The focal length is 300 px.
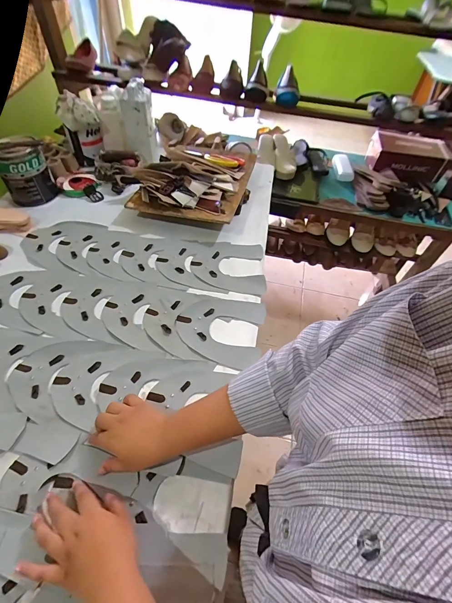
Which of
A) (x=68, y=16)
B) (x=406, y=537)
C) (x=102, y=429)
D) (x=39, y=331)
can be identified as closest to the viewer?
(x=406, y=537)

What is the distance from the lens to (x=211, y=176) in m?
0.743

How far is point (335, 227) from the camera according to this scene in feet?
4.188

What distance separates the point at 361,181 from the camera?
3.807 ft

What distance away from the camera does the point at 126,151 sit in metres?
0.842

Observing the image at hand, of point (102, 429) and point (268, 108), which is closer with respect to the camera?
point (102, 429)

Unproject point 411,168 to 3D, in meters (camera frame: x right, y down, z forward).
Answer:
(0.755, -0.542, 1.223)

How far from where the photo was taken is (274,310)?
1.551 m

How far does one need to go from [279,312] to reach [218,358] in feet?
3.492

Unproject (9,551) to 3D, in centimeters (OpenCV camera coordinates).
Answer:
(-25.9, 29.9, 35.9)

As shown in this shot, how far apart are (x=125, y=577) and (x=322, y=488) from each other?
0.242 m

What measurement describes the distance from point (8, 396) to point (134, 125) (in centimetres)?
72.6

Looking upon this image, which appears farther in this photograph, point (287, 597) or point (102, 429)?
point (102, 429)

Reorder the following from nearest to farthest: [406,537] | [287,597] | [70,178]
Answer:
[406,537], [287,597], [70,178]

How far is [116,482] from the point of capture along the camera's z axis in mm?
404

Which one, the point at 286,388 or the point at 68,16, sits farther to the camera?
the point at 68,16

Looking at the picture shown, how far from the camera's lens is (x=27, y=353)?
1.686ft

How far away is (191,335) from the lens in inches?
21.87

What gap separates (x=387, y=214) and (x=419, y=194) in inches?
8.06

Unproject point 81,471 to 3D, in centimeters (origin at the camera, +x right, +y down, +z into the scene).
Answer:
(-19.7, 23.2, 40.9)

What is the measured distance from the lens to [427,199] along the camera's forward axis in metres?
1.134

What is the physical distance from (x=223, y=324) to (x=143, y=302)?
0.165m

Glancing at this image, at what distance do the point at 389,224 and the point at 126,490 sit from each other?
46.27 inches
